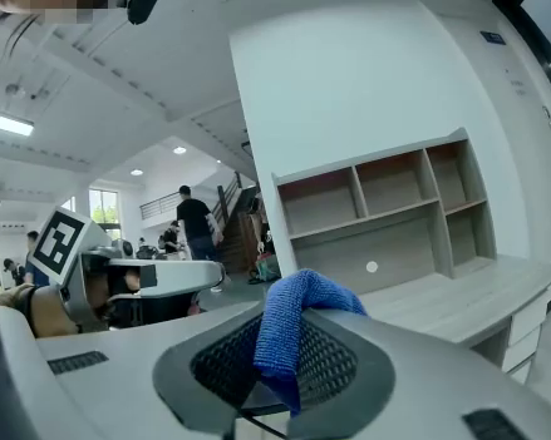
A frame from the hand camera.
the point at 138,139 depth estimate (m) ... 2.3
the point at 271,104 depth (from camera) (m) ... 0.9
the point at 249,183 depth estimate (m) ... 4.4
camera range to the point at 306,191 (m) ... 0.8
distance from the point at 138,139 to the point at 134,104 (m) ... 0.8
